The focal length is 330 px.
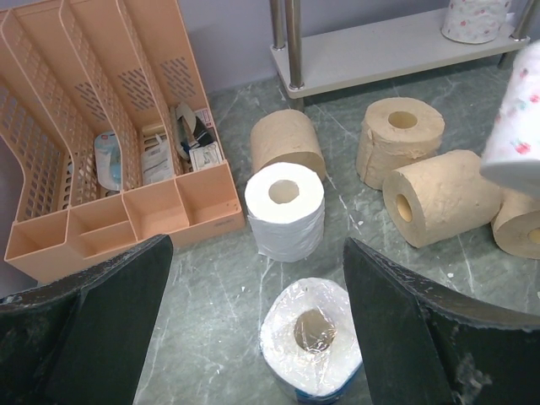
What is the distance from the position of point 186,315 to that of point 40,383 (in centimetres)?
40.7

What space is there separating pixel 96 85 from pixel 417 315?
58.8 cm

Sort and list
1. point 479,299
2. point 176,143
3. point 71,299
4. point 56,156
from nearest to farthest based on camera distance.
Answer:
point 71,299, point 479,299, point 176,143, point 56,156

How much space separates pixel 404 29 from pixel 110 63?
0.618m

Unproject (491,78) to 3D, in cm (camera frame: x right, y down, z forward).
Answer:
(47.2, -26.7, 69.3)

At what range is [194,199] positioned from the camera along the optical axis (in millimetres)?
540

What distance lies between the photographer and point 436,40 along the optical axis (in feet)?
2.255

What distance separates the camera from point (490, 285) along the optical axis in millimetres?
433

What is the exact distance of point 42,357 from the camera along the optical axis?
7.1 cm

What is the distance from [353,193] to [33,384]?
521mm

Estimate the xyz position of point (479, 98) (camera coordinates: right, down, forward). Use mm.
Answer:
(426, -215, 661)

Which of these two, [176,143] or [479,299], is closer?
[479,299]

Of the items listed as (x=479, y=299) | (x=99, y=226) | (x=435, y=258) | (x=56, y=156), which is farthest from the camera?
(x=56, y=156)

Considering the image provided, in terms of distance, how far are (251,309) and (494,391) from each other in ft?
1.383

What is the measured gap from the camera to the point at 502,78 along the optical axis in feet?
2.268

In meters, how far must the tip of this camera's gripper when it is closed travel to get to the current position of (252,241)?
0.372

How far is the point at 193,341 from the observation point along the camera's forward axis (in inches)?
17.12

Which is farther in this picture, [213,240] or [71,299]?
[213,240]

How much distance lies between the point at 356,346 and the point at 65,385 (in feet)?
0.909

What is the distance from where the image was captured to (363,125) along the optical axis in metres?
0.507

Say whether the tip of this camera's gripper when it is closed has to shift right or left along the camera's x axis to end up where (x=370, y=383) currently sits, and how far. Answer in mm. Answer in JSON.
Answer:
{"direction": "right", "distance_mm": 32}

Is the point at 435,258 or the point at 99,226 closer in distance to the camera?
the point at 435,258

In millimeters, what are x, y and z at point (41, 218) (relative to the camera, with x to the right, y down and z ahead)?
(-331, 19, 476)

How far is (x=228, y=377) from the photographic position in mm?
404

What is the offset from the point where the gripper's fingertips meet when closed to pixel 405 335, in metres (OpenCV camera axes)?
(0.031, 0.012, -0.072)

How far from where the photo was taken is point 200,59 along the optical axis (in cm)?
73.6

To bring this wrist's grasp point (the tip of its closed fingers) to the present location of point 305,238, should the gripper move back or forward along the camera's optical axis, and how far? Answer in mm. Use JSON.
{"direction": "forward", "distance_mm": 300}
